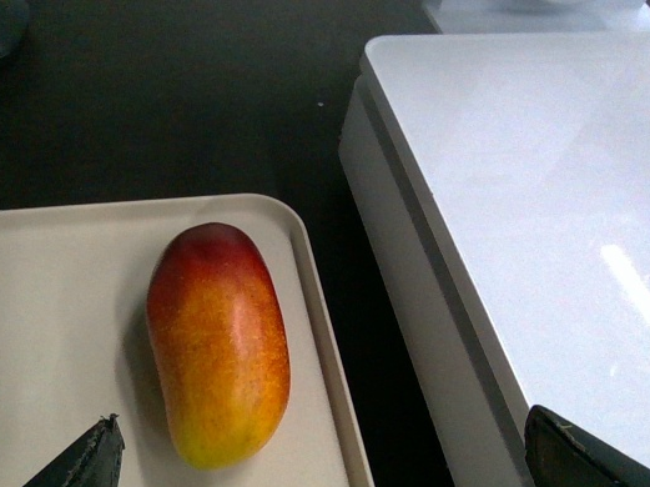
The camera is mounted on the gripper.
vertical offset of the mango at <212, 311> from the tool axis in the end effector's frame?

Down by 0.037 m.

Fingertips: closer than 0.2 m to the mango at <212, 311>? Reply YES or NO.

YES.

